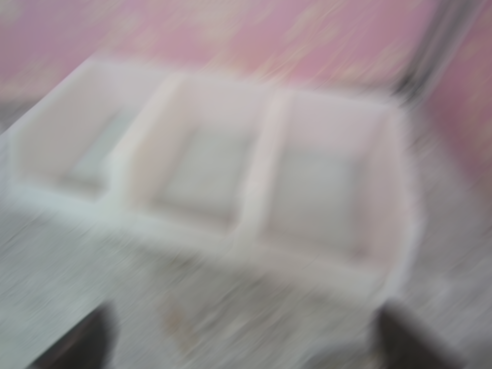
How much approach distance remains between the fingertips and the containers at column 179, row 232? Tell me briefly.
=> The containers at column 179, row 232 is 11.9 cm ahead.
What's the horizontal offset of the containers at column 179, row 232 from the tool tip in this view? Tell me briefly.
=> Best guess: 5.0 cm to the left.
